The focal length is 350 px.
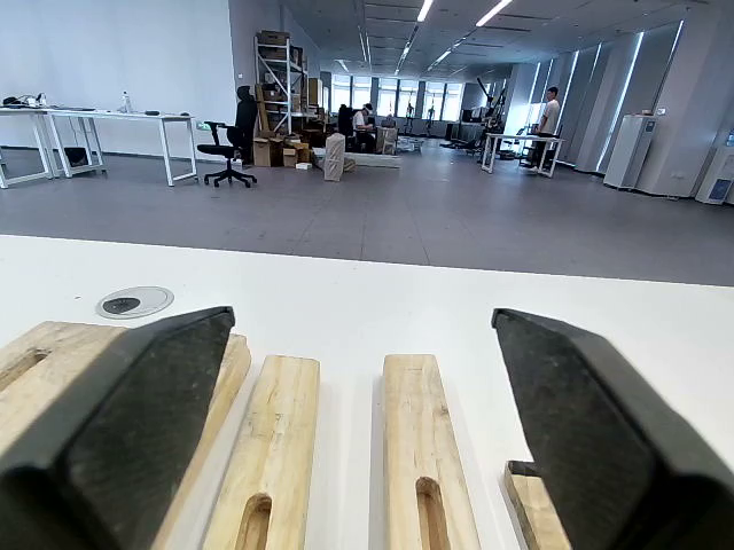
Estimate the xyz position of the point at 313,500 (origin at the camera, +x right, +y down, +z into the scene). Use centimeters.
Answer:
(-2.4, 9.4, 15.9)

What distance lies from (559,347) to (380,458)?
0.14m

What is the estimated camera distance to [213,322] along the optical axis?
0.09 metres

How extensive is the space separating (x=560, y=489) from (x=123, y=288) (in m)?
0.38

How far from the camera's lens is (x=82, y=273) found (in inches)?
13.84

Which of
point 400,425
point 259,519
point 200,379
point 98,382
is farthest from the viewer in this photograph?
point 400,425

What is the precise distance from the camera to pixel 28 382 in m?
0.18

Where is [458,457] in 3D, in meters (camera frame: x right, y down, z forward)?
(0.043, 0.076, 0.163)

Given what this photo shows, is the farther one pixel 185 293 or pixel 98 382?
pixel 185 293

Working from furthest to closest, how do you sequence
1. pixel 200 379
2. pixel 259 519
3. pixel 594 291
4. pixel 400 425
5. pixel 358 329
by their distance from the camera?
pixel 594 291 > pixel 358 329 > pixel 400 425 > pixel 259 519 > pixel 200 379

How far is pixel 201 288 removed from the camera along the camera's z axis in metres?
0.34

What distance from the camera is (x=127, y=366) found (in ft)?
0.20

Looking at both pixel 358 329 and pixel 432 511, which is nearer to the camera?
pixel 432 511

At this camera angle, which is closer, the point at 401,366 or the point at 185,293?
the point at 401,366

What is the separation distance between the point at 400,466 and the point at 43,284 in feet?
1.21

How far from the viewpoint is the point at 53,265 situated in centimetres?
36.2

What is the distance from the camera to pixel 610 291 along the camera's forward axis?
411 millimetres

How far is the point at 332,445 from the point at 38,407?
145 mm

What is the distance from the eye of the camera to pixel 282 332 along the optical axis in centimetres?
28.1

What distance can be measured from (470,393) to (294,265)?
0.26m

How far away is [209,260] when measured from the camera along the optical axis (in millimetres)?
401

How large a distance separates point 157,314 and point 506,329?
291mm

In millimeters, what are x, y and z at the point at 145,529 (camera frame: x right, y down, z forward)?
(-39, 41, 61)
